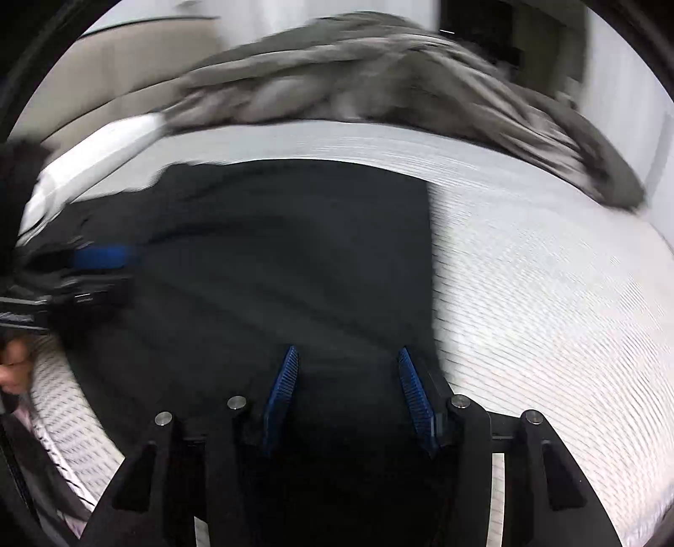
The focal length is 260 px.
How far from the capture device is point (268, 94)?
1.639 ft

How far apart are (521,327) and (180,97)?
0.991 meters

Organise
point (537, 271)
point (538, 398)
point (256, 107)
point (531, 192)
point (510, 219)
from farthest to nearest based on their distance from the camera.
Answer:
point (256, 107) > point (531, 192) > point (510, 219) > point (537, 271) > point (538, 398)

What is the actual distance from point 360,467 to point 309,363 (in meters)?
0.060

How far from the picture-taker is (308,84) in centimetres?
48.5

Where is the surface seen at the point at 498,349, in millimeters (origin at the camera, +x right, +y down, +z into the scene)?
(93, 37, 135)

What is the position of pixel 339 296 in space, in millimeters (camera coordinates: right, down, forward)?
(-3, 5, 159)

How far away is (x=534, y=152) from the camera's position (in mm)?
487

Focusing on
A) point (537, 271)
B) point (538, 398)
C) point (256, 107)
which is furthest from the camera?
point (256, 107)

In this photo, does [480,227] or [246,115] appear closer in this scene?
[480,227]

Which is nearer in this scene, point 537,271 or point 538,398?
point 538,398

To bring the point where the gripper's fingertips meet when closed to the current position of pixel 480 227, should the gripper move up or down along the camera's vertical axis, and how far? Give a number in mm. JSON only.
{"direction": "up", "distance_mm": 99}

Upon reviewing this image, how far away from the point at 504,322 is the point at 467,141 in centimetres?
65.8

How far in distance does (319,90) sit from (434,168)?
402 millimetres

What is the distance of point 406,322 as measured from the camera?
15.0 cm

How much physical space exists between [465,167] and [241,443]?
0.480 meters

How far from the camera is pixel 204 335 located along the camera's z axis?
0.446ft

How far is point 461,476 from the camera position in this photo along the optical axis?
0.150ft

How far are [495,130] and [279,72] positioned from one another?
0.566 m

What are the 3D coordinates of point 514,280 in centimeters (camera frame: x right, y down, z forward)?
(13.8, -0.7, 18.0)

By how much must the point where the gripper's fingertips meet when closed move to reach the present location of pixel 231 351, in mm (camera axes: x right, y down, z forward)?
(-64, -2, 3)

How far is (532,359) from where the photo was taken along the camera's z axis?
5.11 inches

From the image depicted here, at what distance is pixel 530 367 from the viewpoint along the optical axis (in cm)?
12.6

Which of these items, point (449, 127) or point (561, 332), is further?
point (449, 127)

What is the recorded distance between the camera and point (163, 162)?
40.2 cm

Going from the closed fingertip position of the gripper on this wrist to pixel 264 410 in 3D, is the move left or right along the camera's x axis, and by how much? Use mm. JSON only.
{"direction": "left", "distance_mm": 27}

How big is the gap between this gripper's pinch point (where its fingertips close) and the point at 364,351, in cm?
1.2
